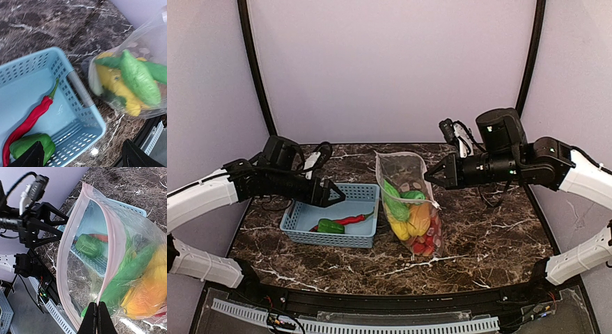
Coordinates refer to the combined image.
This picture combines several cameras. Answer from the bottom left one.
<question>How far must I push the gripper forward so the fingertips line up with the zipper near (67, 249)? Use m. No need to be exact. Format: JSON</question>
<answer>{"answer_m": 0.09}</answer>
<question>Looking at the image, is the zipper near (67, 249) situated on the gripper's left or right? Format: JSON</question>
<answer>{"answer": "left"}</answer>
